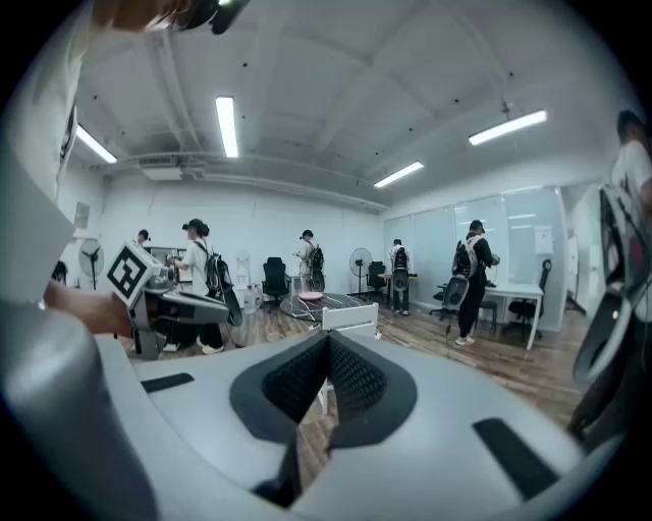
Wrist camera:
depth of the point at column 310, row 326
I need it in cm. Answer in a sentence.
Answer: From the lens, the point at column 310, row 326 is about 239 centimetres away.
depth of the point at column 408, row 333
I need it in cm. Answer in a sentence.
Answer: From the lens, the point at column 408, row 333 is about 208 centimetres away.
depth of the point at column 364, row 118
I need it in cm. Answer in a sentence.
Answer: From the lens, the point at column 364, row 118 is about 227 centimetres away.
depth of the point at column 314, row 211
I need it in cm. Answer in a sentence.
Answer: From the lens, the point at column 314, row 211 is about 399 centimetres away.
